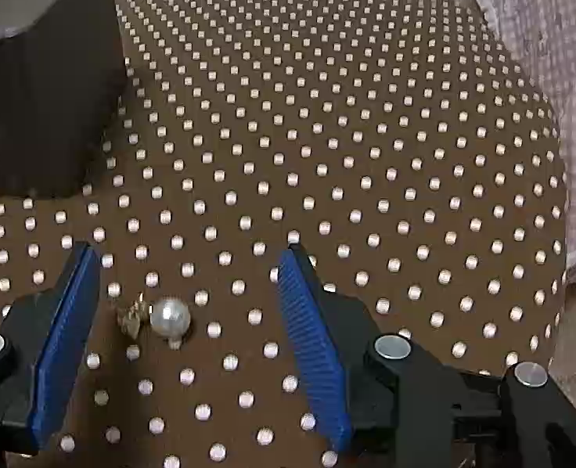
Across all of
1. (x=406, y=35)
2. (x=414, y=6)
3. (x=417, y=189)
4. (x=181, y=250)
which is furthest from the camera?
(x=414, y=6)

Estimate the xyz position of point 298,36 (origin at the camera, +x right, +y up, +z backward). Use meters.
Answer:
(0.008, 0.107, -0.251)

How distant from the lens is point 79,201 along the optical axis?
0.534ft

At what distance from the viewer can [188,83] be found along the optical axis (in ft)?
0.71

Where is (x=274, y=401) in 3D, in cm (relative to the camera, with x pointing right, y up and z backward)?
(-0.2, -4.4, -12.1)

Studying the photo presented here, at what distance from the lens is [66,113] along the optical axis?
0.490 ft

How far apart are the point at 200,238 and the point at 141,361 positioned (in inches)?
1.86

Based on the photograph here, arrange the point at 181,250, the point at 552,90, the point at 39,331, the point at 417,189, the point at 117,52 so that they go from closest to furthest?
1. the point at 39,331
2. the point at 181,250
3. the point at 417,189
4. the point at 117,52
5. the point at 552,90

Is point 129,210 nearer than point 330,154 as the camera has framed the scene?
Yes

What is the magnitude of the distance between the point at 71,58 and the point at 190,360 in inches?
4.32

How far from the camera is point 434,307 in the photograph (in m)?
0.14

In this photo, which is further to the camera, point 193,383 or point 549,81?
point 549,81

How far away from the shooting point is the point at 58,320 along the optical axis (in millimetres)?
83

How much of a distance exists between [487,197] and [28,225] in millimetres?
166

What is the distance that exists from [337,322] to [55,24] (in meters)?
0.13

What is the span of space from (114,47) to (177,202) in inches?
3.41

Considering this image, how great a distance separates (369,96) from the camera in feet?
0.70

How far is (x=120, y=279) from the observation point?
0.472 ft

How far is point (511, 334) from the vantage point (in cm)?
13.5

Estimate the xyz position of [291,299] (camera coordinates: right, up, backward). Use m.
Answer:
(0.001, -0.015, -0.113)

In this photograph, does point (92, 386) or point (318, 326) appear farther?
point (92, 386)

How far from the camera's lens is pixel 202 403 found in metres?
0.12

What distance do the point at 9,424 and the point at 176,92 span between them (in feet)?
0.59
